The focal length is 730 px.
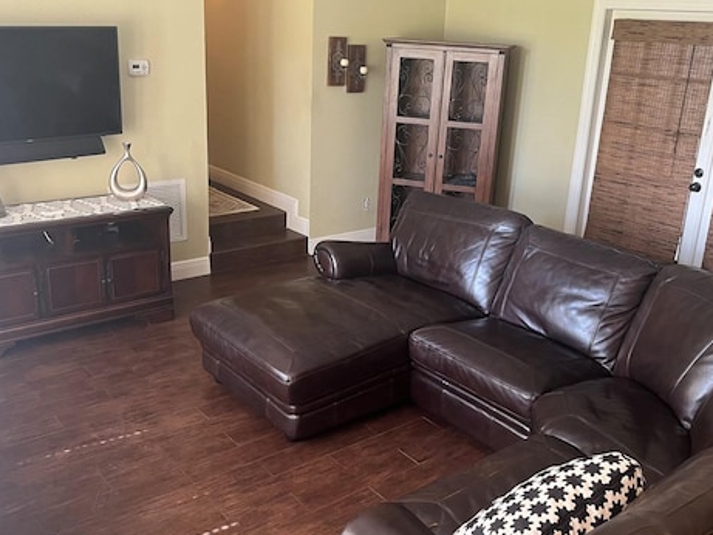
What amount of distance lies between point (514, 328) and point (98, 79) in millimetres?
2786

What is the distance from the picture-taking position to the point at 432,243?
407cm

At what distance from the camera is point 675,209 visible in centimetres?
482

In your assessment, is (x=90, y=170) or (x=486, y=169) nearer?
(x=90, y=170)

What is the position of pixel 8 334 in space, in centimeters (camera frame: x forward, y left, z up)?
(401, 189, -37)

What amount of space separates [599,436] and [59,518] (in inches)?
79.9

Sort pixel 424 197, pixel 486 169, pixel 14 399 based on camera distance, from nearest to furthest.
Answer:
pixel 14 399 → pixel 424 197 → pixel 486 169

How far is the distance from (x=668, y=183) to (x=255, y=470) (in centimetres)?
335

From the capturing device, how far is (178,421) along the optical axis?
11.4 feet

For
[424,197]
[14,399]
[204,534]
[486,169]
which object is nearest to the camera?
[204,534]

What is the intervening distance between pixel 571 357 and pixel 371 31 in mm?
3388

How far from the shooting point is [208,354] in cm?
372

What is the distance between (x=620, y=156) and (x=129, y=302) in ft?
11.2

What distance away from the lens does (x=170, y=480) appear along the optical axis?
10.0 ft

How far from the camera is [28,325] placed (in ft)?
13.4

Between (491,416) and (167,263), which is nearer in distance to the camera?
(491,416)

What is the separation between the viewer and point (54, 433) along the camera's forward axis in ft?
11.0

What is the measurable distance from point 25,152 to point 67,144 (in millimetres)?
240

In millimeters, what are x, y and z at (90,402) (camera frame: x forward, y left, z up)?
(3619, 1306, -664)

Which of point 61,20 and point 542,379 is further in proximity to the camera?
point 61,20

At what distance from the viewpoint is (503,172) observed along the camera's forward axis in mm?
5810

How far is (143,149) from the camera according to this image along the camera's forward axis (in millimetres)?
4749

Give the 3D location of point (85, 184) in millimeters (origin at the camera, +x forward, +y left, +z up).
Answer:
(4581, 1688, 517)
